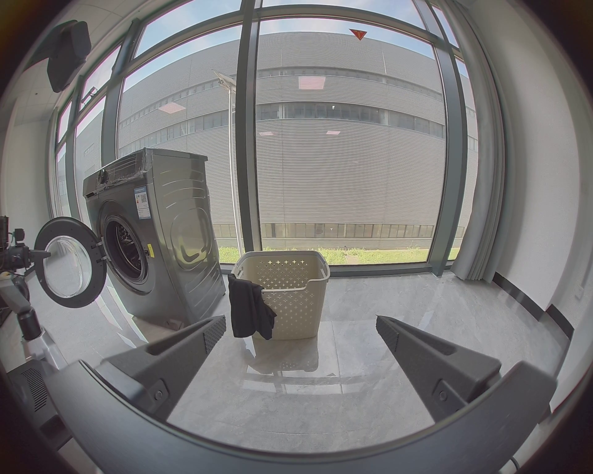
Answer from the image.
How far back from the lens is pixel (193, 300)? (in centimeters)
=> about 63.2 cm
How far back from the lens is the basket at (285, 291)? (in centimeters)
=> about 54.8 cm
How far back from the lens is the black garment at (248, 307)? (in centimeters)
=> about 54.7 cm
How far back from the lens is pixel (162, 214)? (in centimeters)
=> about 46.8 cm
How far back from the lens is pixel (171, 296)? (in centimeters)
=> about 54.3 cm
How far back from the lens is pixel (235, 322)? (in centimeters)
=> about 55.7 cm
